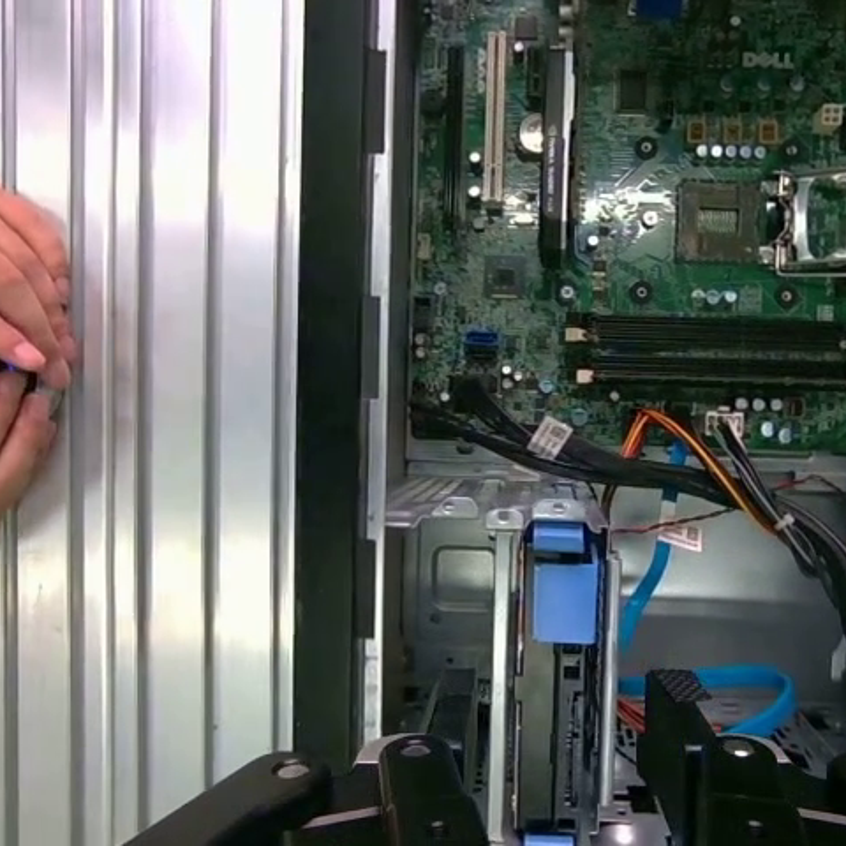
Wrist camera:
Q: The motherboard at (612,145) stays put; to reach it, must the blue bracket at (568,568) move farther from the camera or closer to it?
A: Farther.
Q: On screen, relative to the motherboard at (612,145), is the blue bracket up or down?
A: Down.
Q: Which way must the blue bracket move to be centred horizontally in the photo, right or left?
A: Left.
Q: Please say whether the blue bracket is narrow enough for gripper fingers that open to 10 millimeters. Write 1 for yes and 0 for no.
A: 0
